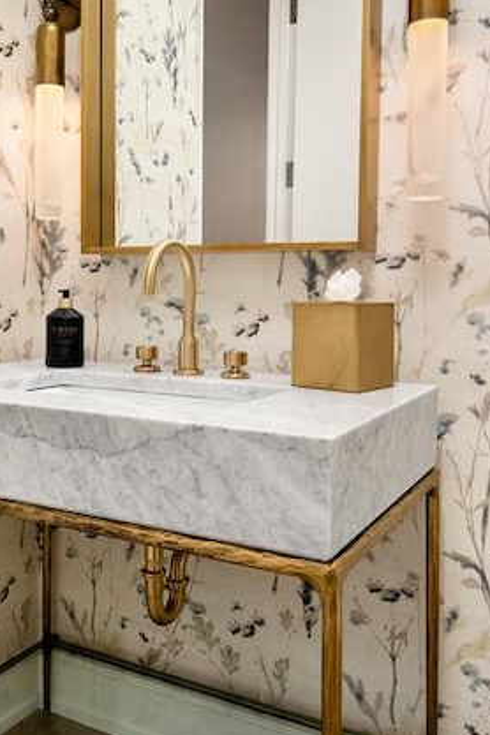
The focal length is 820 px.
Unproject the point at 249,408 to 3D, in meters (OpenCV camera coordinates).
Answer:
(0.00, 0.06, 1.21)

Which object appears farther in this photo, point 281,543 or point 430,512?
point 430,512

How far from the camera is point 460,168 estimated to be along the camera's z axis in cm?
144

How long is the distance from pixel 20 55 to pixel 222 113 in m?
0.52

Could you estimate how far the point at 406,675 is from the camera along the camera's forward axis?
157 centimetres

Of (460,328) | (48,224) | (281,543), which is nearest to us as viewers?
(281,543)

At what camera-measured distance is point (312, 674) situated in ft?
5.39

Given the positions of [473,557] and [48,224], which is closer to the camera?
[473,557]

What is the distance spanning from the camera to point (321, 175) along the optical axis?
1510 millimetres

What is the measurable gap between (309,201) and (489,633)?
82cm

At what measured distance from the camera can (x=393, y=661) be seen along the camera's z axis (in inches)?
62.0

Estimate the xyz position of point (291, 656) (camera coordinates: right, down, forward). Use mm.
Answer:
(85, 556, 1651)

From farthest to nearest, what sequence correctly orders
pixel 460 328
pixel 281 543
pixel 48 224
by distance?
1. pixel 48 224
2. pixel 460 328
3. pixel 281 543

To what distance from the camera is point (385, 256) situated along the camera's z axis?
1.50m

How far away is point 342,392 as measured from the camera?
1.35 meters

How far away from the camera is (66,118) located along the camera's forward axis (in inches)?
70.1

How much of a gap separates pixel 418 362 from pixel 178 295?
51 centimetres

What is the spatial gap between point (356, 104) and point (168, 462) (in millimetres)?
775

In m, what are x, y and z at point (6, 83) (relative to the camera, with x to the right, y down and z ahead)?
(-0.53, -0.63, 1.72)

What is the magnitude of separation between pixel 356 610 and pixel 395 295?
1.93 feet

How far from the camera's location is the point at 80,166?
1765mm

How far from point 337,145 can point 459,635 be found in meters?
0.90

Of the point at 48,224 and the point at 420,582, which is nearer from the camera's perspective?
the point at 420,582
